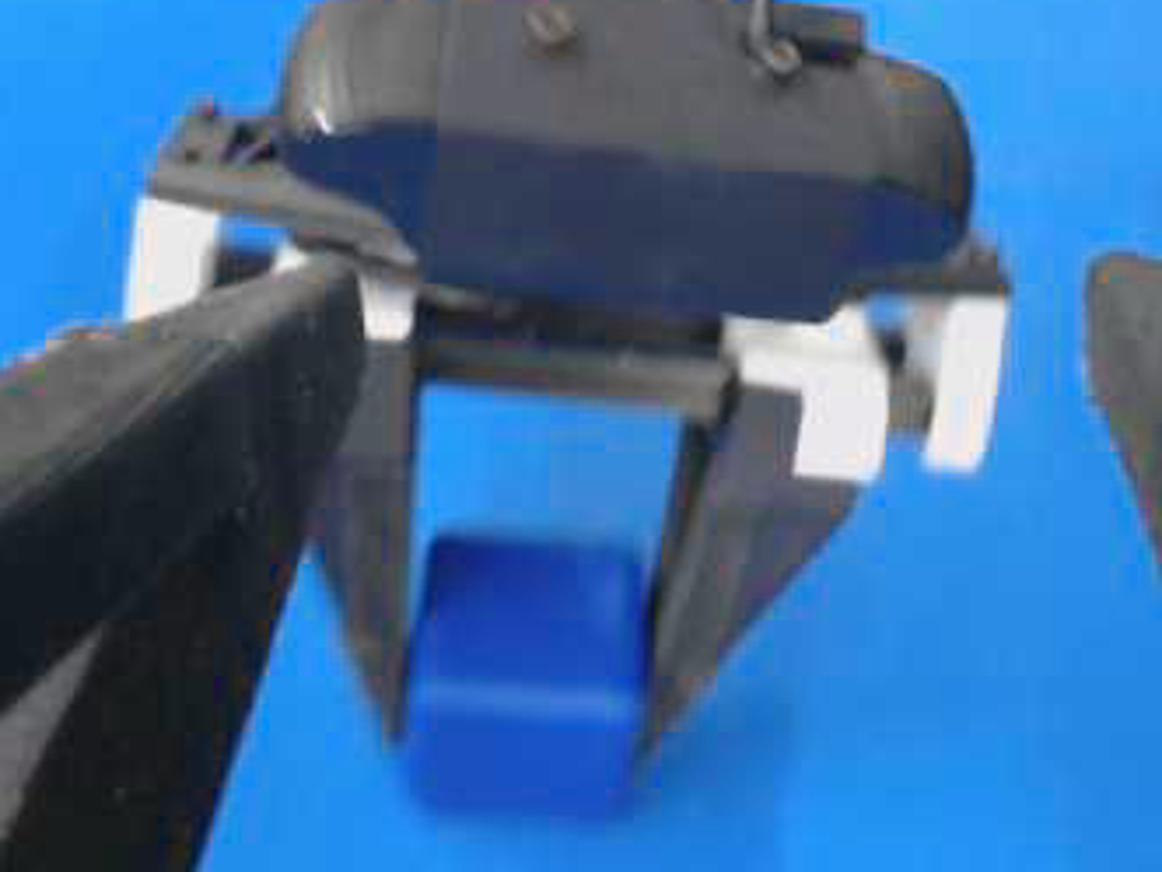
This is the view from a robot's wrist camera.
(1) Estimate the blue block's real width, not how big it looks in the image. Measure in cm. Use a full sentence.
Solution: The blue block is approximately 3.9 cm in width.
